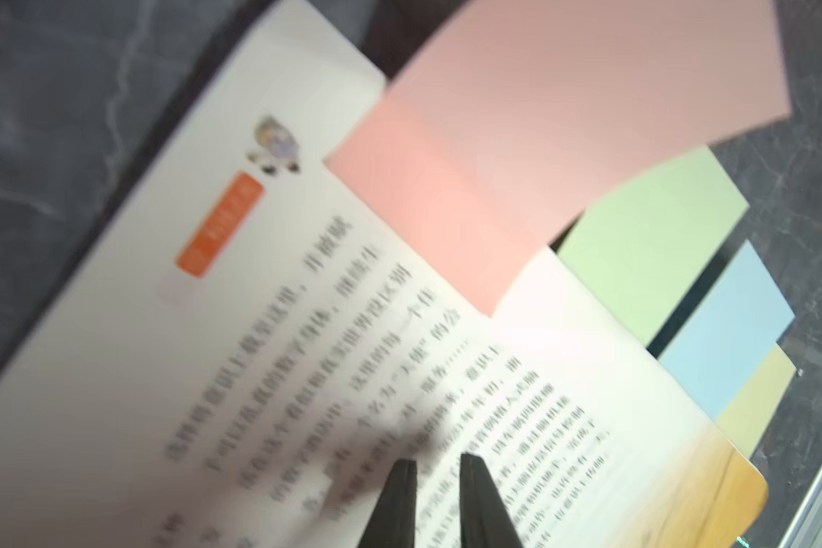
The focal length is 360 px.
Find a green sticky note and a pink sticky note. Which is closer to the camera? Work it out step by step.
Green sticky note: pixel (642, 243), depth: about 11.6 cm
Pink sticky note: pixel (473, 133), depth: about 7.9 cm
Comparison: 7.9 < 11.6
Answer: pink sticky note
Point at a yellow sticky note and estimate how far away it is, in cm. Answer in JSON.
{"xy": [745, 418], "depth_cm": 17.0}
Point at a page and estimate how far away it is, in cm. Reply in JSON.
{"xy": [250, 353], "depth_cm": 7.9}
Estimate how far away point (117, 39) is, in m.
0.064
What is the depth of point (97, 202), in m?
0.067
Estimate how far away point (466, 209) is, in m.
0.086
